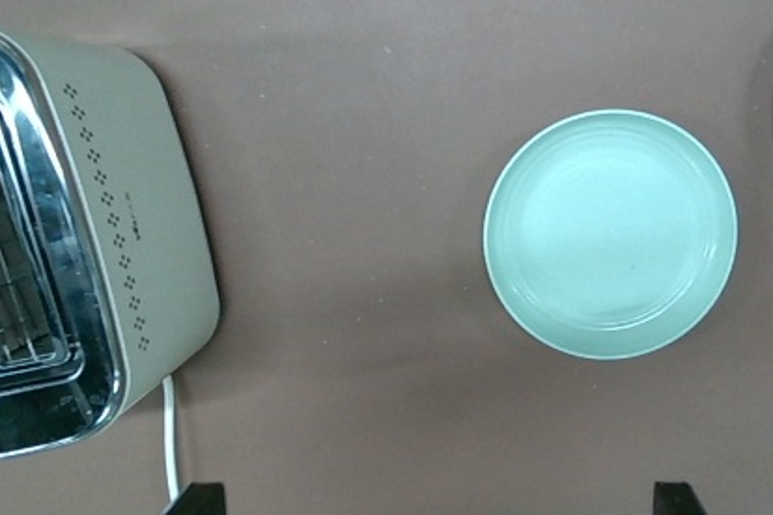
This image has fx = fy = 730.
[request] need width of the mint-green plate at (613, 226)
Use millimetres. No need to be exact. Format: JSON
[reply] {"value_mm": 200}
[request] Judging from the image, how far is the toaster at (36, 146) from the mint-green plate at (613, 226)? Use millimetres. No need to be exact. Format: JSON
[reply] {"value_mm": 401}
[request] Can you tell how far the toaster at (36, 146) is from the camera? Use millimetres. No need to be exact. Format: JSON
[reply] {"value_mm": 394}
